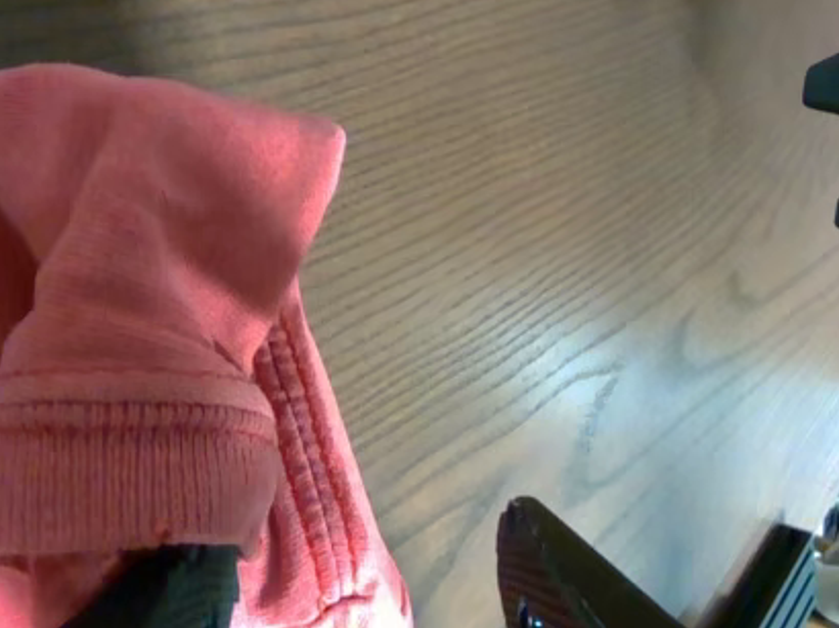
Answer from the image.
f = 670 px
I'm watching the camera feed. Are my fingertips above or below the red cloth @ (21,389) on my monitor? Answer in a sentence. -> The fingertips appear below the red cloth @ (21,389) in the picture.
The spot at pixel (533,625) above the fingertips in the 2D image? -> No.
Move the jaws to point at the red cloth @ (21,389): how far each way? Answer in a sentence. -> Shift 39 mm left and 29 mm up.
